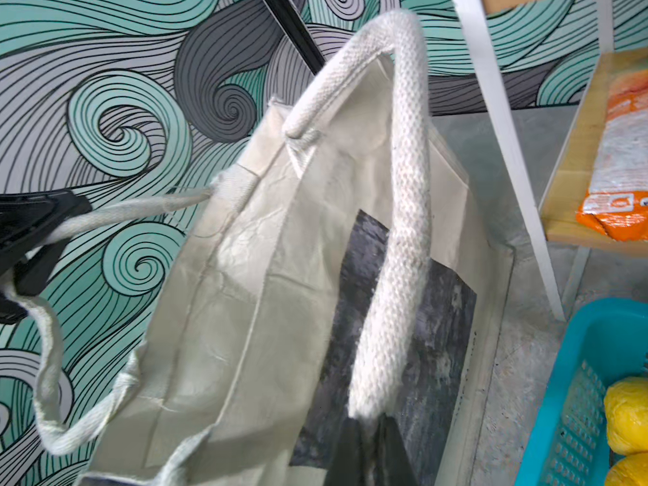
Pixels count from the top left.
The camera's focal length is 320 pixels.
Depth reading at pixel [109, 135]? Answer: 58.3 centimetres, roughly.
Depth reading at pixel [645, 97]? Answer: 20.4 centimetres, roughly.
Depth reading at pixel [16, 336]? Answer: 55.7 centimetres, roughly.
